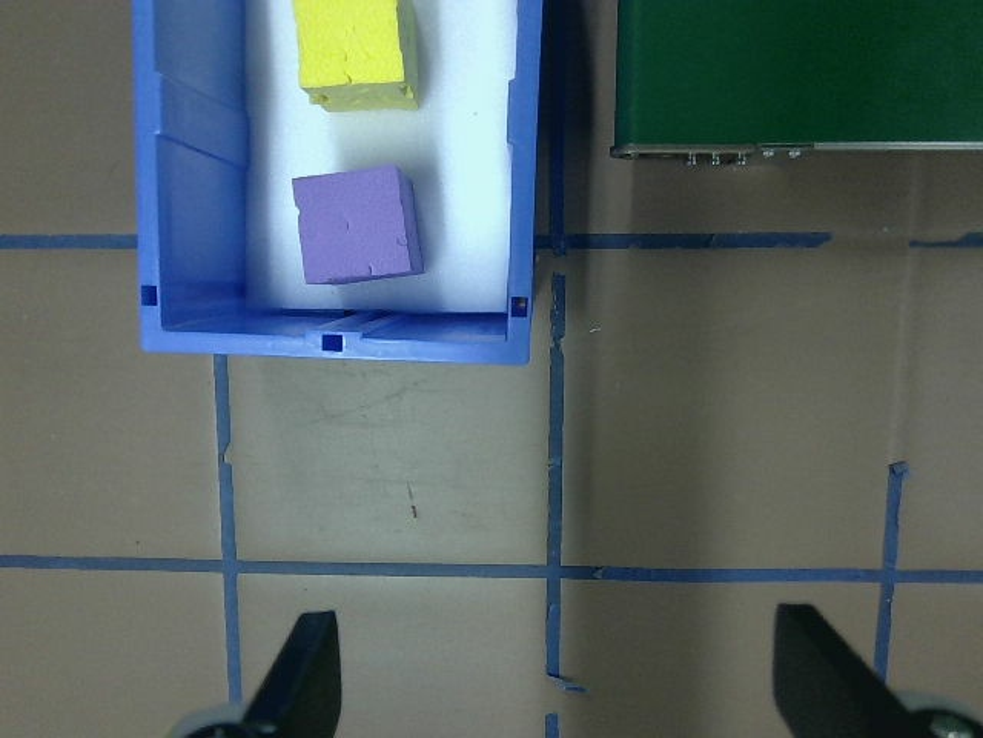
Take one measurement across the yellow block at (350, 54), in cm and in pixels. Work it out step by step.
Actual span: about 6.5 cm
Endpoints: (298, 57), (414, 51)
Span in the image = sqrt((414 - 298)^2 + (57 - 51)^2) = 116 px
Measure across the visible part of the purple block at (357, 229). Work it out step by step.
Actual span: about 6.2 cm
Endpoints: (349, 171), (364, 280)
Span in the image = sqrt((364 - 349)^2 + (280 - 171)^2) = 110 px
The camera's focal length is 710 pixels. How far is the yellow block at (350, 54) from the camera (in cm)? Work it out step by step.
Depth = focal length * actual span / span in the image = 710 * 6.5 / 116 = 39.8 cm
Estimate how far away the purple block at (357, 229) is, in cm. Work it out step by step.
Depth = focal length * actual span / span in the image = 710 * 6.2 / 110 = 40.0 cm
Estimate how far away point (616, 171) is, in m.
0.470
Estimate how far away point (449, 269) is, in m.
0.459
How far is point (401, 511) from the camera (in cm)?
51.2
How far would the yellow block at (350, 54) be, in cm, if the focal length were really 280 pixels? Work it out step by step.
Depth = focal length * actual span / span in the image = 280 * 6.5 / 116 = 15.7 cm
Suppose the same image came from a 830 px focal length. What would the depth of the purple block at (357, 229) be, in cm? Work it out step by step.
Depth = focal length * actual span / span in the image = 830 * 6.2 / 110 = 46.8 cm
